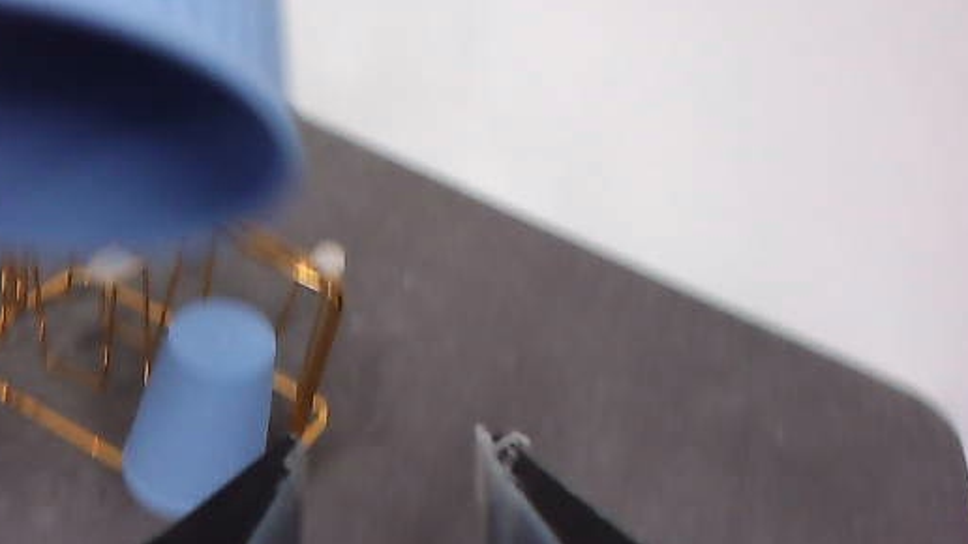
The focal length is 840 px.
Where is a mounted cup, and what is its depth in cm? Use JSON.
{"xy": [201, 406], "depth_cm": 43.1}
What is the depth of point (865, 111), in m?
0.739
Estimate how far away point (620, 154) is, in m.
0.832
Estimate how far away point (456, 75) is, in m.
0.841
